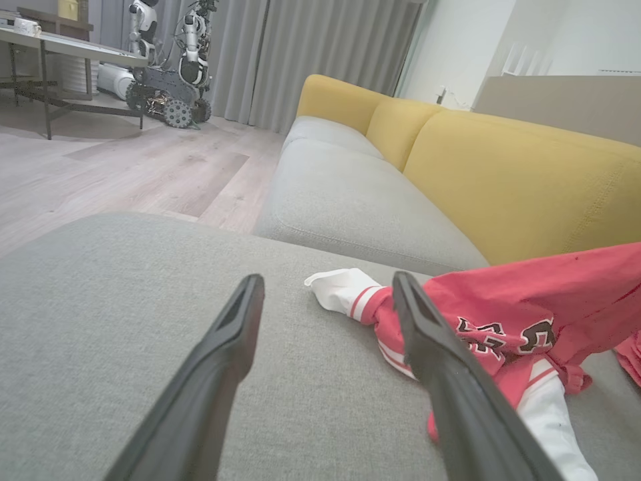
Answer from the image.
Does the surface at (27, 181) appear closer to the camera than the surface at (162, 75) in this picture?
yes

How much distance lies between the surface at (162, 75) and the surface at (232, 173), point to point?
approx. 135 cm

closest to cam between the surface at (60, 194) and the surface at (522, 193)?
the surface at (522, 193)

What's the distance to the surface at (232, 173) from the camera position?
approx. 194 cm

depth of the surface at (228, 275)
approx. 38 cm

